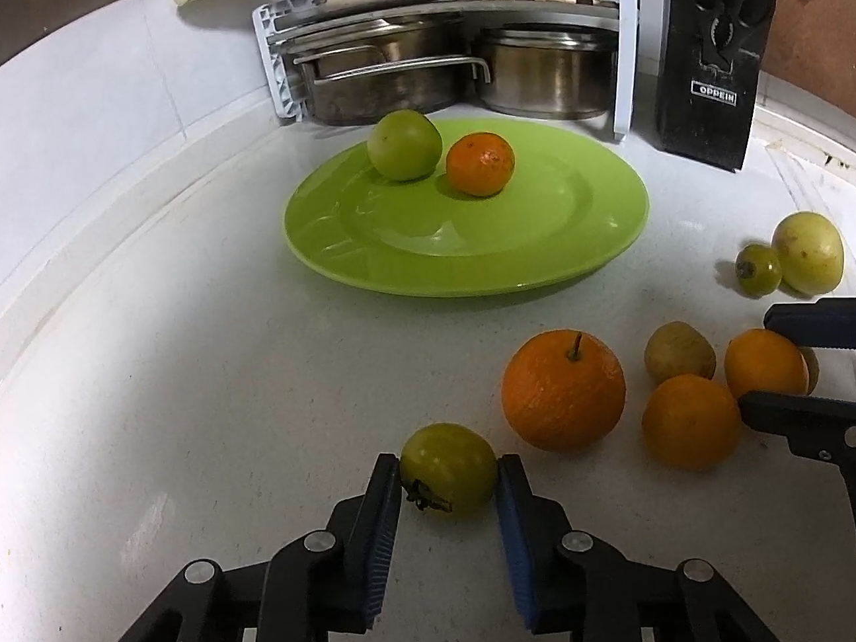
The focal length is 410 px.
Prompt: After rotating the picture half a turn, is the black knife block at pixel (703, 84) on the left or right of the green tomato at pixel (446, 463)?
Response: Left

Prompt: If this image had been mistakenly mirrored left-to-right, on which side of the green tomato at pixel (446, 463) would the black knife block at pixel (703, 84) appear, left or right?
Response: Left

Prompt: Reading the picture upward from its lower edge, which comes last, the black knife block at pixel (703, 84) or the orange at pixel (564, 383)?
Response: The black knife block

